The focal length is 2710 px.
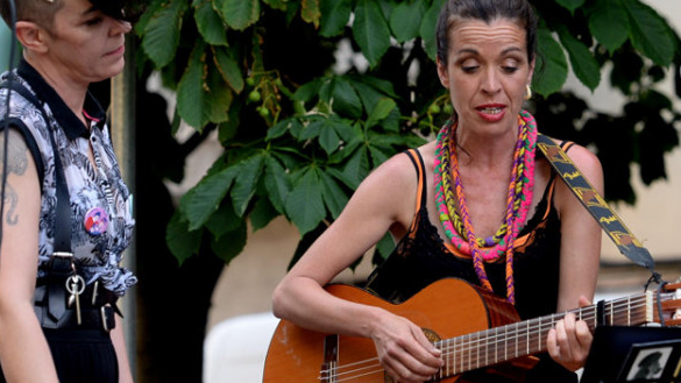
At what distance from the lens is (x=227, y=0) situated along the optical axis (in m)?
9.93

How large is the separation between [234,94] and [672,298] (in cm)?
451

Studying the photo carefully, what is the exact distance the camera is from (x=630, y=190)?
13.3m

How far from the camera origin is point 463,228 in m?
7.09

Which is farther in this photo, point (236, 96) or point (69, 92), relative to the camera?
point (236, 96)

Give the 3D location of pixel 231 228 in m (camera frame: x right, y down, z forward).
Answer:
(-0.41, 0.14, 10.06)

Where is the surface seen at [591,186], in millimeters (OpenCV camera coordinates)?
(645, -12, 6946)

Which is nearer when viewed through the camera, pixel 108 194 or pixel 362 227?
pixel 108 194

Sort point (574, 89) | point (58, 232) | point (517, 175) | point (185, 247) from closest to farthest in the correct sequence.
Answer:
point (58, 232) → point (517, 175) → point (185, 247) → point (574, 89)

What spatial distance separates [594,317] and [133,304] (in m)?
4.11

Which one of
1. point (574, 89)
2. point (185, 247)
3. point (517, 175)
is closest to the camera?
point (517, 175)

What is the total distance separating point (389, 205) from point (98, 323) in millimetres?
1797

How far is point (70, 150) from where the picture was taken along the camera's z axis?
19.0ft

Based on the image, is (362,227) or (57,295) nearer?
(57,295)

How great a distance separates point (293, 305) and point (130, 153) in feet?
9.71

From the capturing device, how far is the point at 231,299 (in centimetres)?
2695

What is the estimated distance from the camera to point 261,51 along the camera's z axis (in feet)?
34.4

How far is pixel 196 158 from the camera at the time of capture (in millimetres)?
14098

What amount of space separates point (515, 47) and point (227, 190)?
3060mm

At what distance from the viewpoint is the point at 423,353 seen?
7.14 m

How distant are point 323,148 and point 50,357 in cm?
465

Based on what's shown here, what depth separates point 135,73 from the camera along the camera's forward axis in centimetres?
1101

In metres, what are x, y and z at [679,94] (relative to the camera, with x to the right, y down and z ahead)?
(1.76, -0.50, 14.10)
